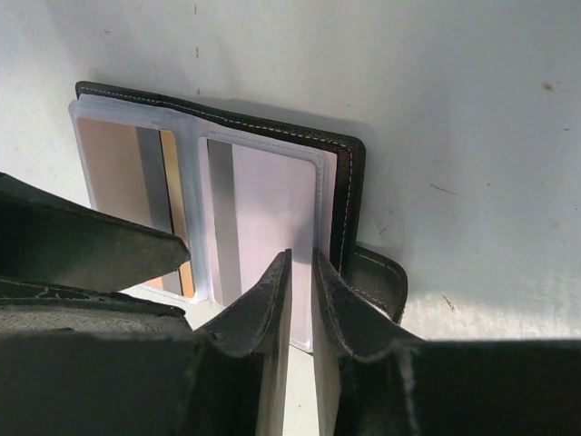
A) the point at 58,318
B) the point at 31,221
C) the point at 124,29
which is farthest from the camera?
the point at 124,29

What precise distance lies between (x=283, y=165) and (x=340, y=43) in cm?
4.5

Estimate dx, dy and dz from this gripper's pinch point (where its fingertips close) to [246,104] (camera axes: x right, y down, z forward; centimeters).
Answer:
(-2.1, -6.0, 0.0)

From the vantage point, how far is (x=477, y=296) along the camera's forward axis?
125mm

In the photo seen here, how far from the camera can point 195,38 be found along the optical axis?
15.1cm

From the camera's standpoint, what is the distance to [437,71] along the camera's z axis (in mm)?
106

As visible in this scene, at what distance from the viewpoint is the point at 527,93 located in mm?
96

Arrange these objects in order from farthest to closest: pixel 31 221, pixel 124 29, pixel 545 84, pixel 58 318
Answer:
pixel 124 29, pixel 31 221, pixel 58 318, pixel 545 84

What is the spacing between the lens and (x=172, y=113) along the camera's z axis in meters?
0.16

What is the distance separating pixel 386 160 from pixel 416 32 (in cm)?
3.8

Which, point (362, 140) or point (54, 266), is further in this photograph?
point (54, 266)

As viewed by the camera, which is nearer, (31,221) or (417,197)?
(417,197)

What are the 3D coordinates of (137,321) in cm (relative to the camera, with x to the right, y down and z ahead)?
(-4.8, 3.2, 12.5)

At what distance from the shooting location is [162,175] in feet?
0.56

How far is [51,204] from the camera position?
0.15 m

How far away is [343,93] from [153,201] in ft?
0.33

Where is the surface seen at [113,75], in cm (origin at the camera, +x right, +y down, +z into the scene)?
(-8.5, -6.8, 19.0)

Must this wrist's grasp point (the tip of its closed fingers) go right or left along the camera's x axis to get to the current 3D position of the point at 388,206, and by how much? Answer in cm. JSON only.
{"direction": "right", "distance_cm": 2.9}

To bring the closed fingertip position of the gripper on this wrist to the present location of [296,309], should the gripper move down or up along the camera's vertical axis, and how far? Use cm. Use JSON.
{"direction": "down", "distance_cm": 2.3}

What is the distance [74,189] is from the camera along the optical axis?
25.9cm

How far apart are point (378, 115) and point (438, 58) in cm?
2.4

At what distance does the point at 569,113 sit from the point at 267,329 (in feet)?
0.29

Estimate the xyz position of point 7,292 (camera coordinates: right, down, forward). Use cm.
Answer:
(-7.7, 2.1, 10.9)

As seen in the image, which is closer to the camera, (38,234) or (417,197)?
(417,197)

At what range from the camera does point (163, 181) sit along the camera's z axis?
6.71 inches

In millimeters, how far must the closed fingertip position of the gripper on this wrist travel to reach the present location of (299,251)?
5

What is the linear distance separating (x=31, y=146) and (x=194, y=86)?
0.579ft
